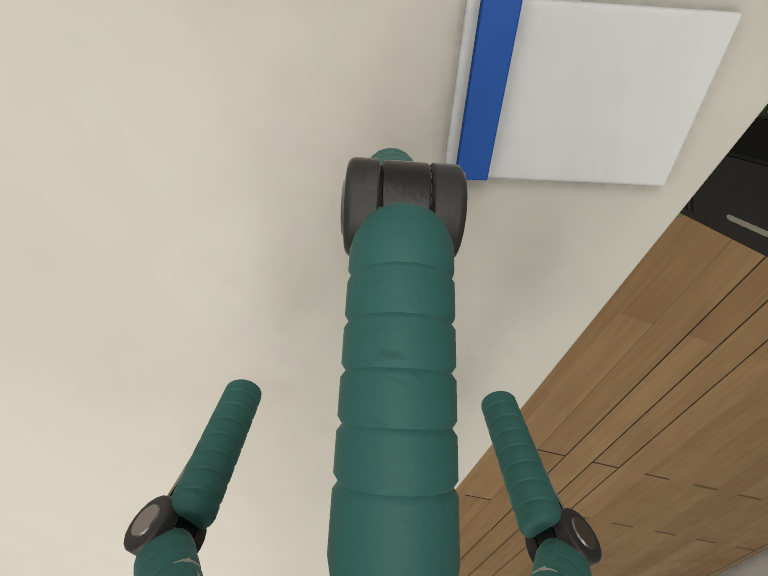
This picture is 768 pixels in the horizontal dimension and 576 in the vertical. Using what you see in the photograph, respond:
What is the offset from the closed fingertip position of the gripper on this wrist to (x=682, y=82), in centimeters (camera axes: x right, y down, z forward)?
(10.2, -8.6, -0.9)

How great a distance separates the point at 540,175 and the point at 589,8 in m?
0.050

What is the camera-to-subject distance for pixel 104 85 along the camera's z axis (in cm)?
12.3

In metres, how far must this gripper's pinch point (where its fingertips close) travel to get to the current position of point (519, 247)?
0.074

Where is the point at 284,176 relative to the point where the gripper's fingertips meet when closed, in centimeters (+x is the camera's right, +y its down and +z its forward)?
(-3.6, -6.0, 0.9)

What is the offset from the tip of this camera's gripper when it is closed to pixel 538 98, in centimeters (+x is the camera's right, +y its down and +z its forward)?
(5.5, -8.2, -0.7)

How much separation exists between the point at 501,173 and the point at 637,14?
5.8cm

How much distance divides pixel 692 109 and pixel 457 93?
0.082 meters

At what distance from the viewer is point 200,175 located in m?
0.139

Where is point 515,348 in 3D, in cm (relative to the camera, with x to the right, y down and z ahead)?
(6.7, 3.1, 18.6)

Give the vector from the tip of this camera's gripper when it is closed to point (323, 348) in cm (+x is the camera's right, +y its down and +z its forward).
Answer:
(-2.8, 1.3, 5.5)

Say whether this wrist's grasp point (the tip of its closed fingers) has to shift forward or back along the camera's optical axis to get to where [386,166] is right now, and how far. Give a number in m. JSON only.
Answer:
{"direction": "back", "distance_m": 0.082}

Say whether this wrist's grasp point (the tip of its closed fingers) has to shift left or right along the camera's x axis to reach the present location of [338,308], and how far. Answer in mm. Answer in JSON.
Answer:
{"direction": "left", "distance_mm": 19}

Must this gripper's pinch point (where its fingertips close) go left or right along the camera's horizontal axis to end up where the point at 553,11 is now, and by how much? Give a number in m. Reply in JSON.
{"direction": "right", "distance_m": 0.054}

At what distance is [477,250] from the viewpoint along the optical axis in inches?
6.15

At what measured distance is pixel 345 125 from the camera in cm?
13.0

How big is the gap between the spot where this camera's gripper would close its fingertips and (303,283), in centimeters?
5.2

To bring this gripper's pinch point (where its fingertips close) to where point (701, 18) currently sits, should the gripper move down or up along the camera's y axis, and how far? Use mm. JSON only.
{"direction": "up", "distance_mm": 101}

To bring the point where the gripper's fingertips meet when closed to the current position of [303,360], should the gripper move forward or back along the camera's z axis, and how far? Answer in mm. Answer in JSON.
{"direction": "forward", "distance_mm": 59}

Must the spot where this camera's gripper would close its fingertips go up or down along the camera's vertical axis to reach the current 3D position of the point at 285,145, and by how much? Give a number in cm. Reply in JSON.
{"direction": "up", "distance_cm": 7.0}
